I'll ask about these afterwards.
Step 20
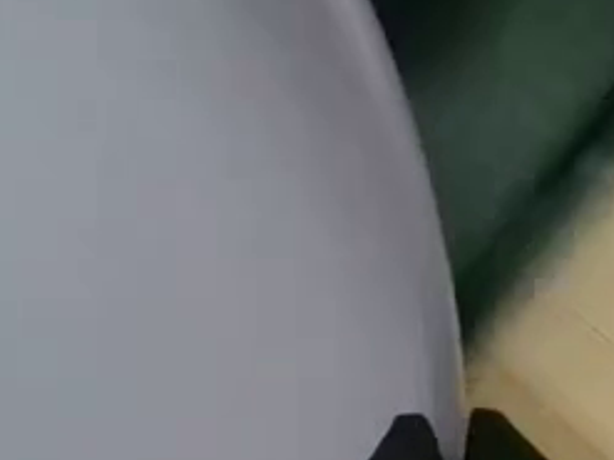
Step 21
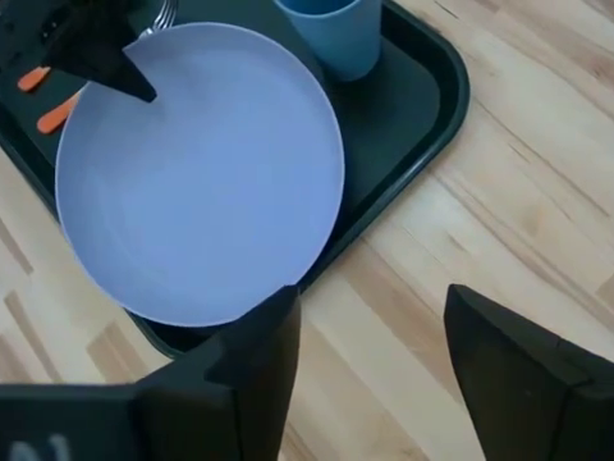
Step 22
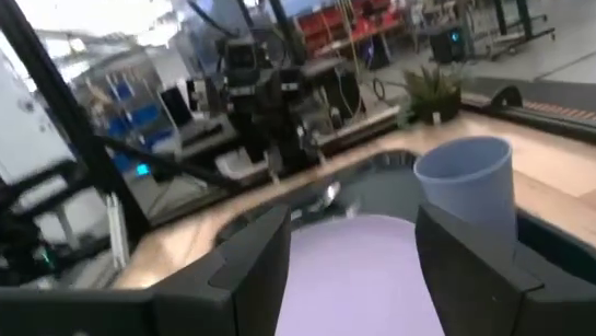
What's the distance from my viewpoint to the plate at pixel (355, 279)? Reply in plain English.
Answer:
About 392 millimeters.
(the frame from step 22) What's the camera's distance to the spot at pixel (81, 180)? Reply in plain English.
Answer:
Looks like 822 millimeters.
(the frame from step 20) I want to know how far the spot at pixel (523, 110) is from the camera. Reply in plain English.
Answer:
Close to 287 millimeters.
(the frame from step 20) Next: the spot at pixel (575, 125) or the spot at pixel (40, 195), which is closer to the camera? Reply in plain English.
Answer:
The spot at pixel (40, 195) is closest.
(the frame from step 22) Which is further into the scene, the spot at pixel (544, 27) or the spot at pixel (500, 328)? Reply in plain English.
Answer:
Looks like the spot at pixel (544, 27).
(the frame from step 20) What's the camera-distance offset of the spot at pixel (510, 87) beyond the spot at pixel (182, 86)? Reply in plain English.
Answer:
Roughly 158 millimeters farther from the camera.
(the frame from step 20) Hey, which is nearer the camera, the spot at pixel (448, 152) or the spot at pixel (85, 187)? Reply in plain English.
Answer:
The nearer one is the spot at pixel (85, 187).
